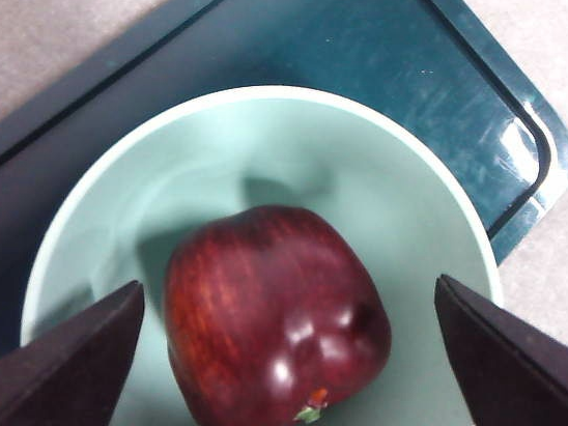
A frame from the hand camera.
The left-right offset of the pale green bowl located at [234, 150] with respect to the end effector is 20 millimeters left.
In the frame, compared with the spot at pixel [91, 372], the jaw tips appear higher.
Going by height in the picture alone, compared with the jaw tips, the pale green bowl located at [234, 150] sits higher.
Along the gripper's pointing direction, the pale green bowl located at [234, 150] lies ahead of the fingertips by 47 millimeters.
